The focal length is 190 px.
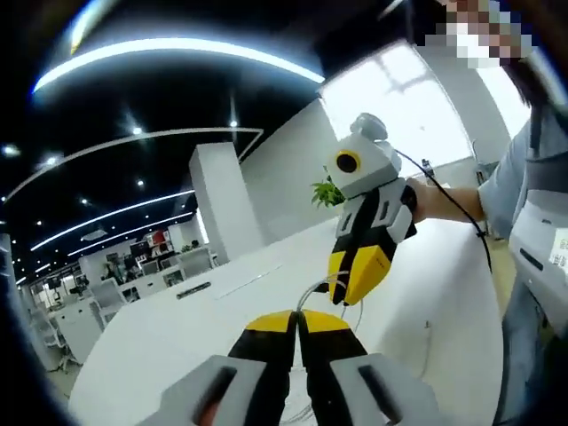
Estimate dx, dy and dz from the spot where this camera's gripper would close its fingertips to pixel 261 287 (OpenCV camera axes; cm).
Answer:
(-8.2, 11.5, 35.1)

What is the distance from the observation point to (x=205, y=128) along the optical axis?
248.2 centimetres

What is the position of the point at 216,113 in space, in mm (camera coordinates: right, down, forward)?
(-1190, -1722, 2346)

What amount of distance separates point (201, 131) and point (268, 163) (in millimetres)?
1436

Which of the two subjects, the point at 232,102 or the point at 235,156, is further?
the point at 235,156

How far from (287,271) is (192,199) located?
5.164 meters

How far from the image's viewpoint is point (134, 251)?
3.273 m

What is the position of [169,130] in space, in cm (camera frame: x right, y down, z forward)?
(-182.2, -138.8, 207.4)

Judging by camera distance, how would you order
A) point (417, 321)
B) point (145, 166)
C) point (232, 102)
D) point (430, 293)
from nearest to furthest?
point (417, 321)
point (430, 293)
point (232, 102)
point (145, 166)

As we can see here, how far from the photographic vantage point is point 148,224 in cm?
453.4

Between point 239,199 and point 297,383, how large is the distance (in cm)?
295.1

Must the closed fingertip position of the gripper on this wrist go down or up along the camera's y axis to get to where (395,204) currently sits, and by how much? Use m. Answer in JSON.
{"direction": "up", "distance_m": 0.068}

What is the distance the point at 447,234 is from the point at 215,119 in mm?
3184

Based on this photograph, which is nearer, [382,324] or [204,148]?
[382,324]

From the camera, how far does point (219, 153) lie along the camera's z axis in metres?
2.822

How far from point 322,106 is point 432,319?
2952 millimetres

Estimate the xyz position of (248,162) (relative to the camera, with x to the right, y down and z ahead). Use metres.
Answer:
(-0.973, -1.360, 3.888)

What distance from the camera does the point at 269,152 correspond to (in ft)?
11.109

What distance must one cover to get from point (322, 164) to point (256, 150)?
1.634 metres

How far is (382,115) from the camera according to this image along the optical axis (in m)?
1.912

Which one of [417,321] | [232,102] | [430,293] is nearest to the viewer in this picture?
[417,321]

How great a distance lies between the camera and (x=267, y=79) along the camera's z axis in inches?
79.11

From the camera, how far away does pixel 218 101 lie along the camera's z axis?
6.990 feet

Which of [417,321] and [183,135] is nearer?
[417,321]

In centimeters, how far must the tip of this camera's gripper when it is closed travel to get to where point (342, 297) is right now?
4.2

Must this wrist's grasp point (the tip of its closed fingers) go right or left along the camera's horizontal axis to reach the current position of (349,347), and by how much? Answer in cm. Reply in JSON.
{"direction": "right", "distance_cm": 2.6}

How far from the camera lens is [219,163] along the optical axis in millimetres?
2788
